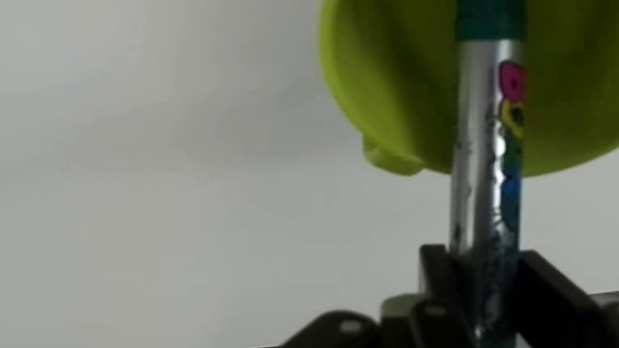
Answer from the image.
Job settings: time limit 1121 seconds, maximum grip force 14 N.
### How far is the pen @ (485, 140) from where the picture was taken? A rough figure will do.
roughly 6 inches

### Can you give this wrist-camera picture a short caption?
Silver marker held over a yellow-green bowl

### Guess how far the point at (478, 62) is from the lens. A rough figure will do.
roughly 6 inches

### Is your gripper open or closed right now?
My gripper is closed around a silver marker.

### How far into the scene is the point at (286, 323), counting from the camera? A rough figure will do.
roughly 18 inches

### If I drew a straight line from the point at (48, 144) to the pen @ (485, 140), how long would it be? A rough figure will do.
roughly 10 inches

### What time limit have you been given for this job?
The time limit for this job is 1121 seconds.

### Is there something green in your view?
Yes, there is something green in view.

